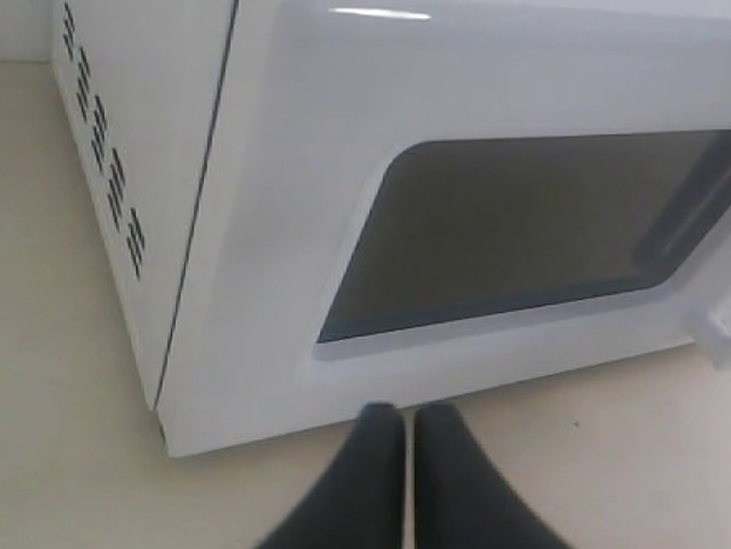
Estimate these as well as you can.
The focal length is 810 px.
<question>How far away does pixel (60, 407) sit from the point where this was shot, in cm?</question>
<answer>The depth is 40.6 centimetres.</answer>
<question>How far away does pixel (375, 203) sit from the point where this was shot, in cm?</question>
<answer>The depth is 29.8 centimetres.</answer>
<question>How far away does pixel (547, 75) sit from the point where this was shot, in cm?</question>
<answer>The depth is 25.8 centimetres.</answer>
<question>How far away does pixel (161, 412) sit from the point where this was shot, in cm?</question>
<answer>The depth is 38.3 centimetres.</answer>
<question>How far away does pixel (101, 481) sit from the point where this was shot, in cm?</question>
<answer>The depth is 38.6 centimetres.</answer>
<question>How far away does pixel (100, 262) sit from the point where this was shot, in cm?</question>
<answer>The depth is 47.5 centimetres.</answer>
